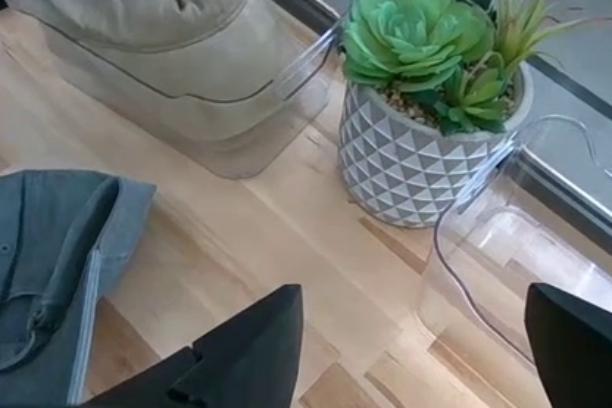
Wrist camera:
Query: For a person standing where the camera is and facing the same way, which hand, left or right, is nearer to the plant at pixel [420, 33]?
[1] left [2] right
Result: 2
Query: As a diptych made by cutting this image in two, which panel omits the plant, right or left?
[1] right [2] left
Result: 2
